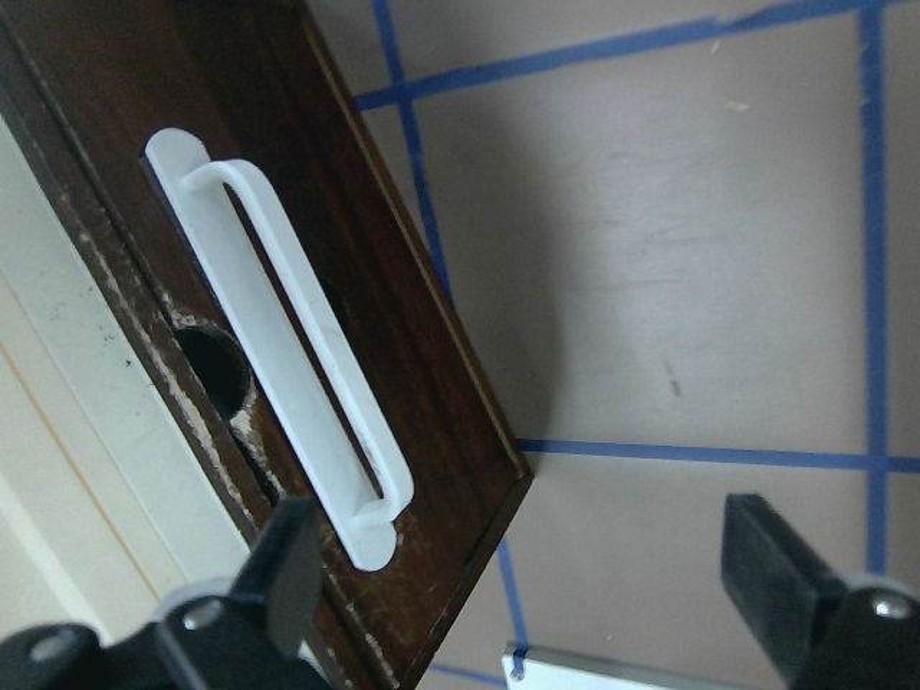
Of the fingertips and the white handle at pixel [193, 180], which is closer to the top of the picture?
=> The white handle at pixel [193, 180]
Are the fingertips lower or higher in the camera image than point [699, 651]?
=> Higher
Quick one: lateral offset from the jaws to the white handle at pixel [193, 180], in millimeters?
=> Left: 123 mm
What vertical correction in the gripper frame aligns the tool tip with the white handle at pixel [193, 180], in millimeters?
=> Up: 79 mm
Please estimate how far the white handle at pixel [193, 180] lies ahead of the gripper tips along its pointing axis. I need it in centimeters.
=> 12.0 cm
